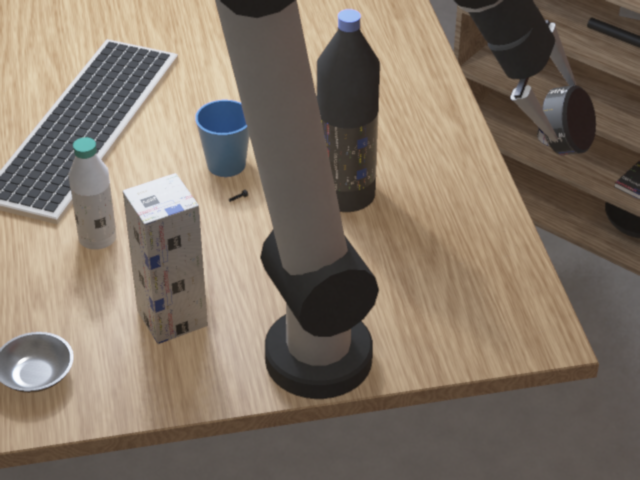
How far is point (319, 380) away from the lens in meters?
1.767

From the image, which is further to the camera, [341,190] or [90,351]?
[341,190]

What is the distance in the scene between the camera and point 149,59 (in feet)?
7.567

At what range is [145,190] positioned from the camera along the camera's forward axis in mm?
1759

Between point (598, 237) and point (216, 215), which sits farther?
point (598, 237)

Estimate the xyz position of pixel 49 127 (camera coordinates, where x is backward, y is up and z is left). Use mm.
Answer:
(-2173, 174, 417)

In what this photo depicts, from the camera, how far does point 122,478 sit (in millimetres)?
2867

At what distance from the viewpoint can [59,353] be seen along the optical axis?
1.830 m

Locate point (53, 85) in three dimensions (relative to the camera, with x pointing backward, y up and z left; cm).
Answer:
(-228.2, 25.0, 43.2)

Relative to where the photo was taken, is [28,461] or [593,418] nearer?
[28,461]

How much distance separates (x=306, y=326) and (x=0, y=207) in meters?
0.592

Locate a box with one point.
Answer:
(166, 257)

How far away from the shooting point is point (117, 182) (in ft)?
6.900

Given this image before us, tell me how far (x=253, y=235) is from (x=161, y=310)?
245mm

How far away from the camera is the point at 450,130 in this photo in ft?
7.209

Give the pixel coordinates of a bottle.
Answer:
[91, 197]

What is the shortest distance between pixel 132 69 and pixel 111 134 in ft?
0.550

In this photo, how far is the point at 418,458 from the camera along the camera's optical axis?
9.534 ft

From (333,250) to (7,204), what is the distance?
2.004 feet
